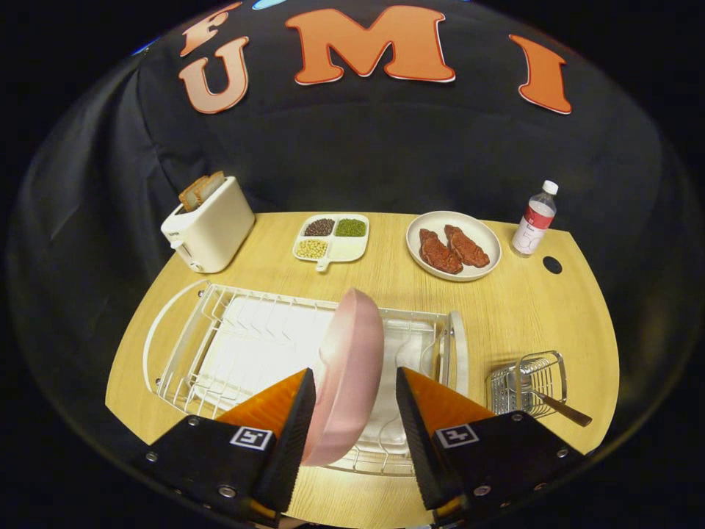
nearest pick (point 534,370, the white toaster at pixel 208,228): point 534,370
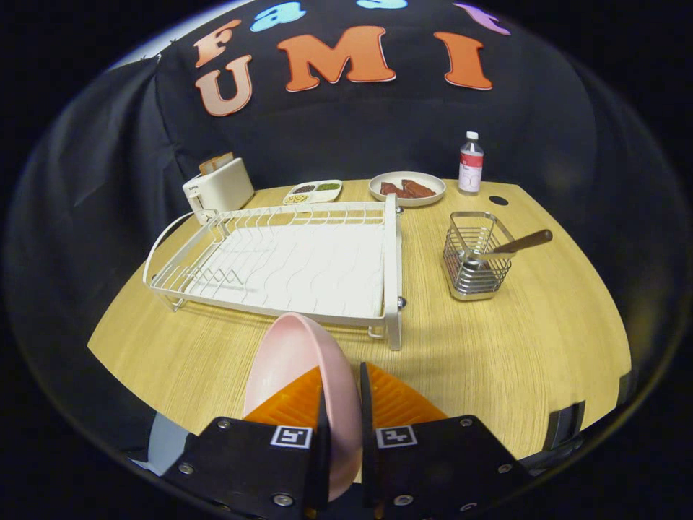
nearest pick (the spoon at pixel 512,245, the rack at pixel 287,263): the spoon
